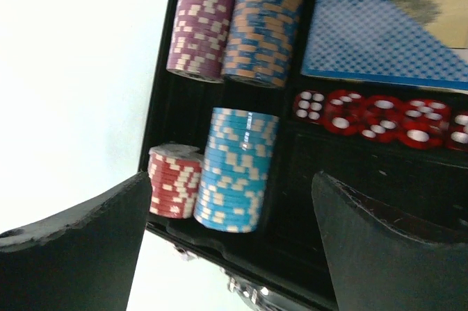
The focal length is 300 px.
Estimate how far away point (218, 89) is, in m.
0.212
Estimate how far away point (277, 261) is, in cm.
16.1
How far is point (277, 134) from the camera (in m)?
0.172
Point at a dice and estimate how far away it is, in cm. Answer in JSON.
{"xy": [345, 101], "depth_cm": 15.3}
